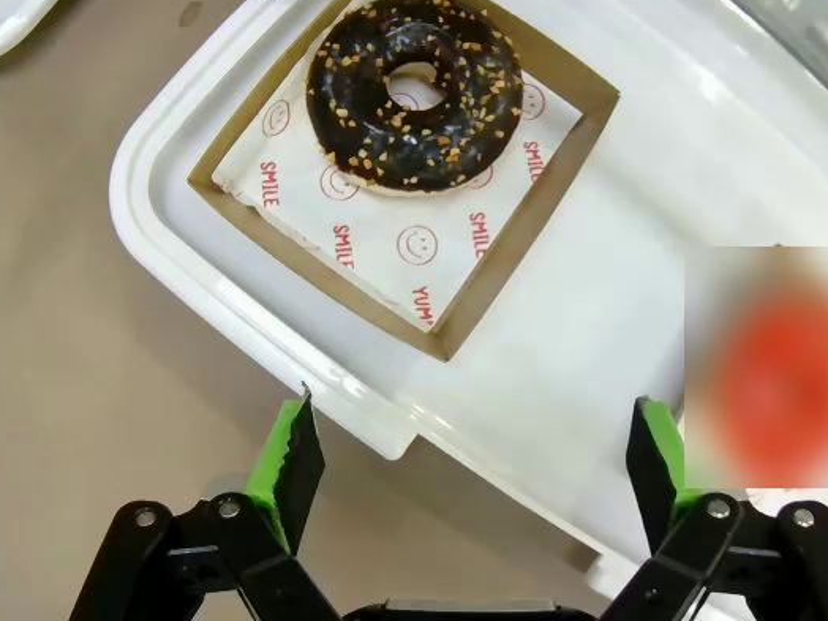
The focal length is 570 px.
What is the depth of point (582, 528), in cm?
23.3
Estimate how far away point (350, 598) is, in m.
0.226
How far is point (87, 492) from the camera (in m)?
0.216
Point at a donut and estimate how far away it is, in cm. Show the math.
Pixel: (386, 146)
Opposite edges: (307, 94), (522, 94)
Span in the image = 522 - 307 = 215 px
True span: about 9.0 cm
Distance = focal length * true span / span in the image = 570 * 9.0 / 215 = 23.9 cm
